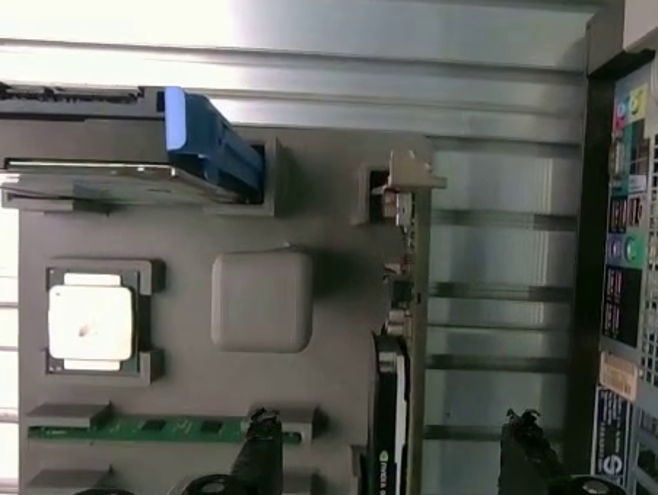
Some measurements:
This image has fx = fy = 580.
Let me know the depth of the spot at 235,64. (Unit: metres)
About 0.315 metres

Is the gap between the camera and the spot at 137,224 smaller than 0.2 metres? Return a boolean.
False

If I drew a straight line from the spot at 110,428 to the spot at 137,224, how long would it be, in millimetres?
About 106 millimetres

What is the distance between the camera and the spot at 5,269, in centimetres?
About 32.3 centimetres

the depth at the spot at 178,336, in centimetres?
About 31.2 centimetres

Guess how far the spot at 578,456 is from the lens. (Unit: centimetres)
About 29.5 centimetres

